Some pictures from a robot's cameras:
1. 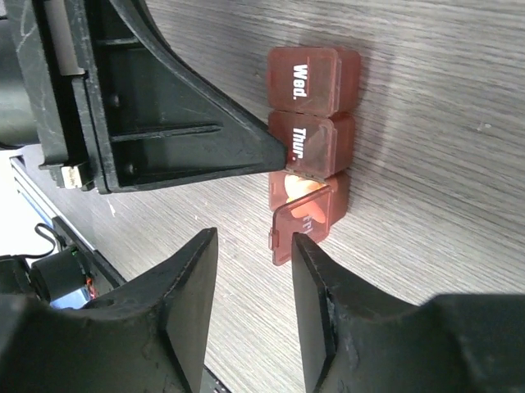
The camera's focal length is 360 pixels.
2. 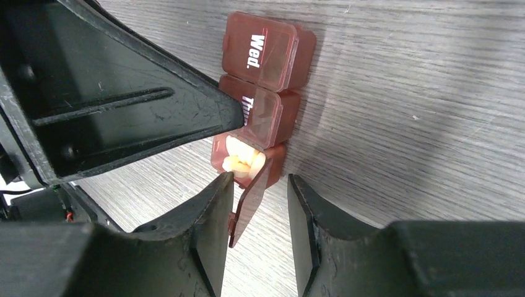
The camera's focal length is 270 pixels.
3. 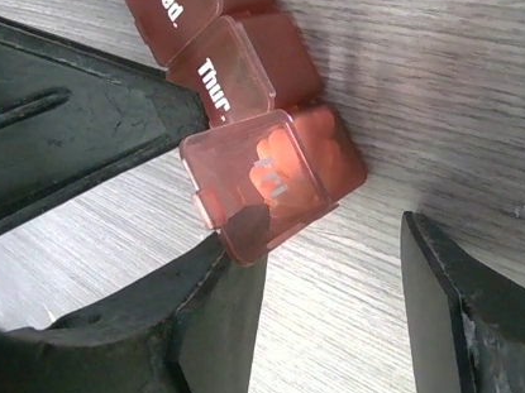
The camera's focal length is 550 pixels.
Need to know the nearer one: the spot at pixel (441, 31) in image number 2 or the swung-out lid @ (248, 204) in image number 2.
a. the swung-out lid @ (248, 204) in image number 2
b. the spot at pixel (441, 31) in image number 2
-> b
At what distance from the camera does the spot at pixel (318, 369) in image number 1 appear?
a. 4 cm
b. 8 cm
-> b
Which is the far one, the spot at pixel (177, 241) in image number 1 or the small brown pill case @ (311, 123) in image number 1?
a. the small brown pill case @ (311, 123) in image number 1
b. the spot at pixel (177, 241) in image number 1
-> b
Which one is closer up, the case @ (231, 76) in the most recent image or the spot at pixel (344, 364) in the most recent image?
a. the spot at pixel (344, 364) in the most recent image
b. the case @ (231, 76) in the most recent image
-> b
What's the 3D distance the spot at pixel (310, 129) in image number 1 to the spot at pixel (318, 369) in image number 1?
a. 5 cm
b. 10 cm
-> b
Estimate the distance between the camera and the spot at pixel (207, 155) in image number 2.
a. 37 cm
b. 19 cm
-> b
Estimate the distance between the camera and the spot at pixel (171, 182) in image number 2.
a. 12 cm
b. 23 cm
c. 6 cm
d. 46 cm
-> b
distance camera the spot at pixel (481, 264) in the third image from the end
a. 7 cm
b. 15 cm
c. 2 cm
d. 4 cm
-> b
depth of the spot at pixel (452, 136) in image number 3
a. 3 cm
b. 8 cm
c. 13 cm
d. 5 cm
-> c
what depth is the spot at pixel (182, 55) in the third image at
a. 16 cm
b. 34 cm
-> a
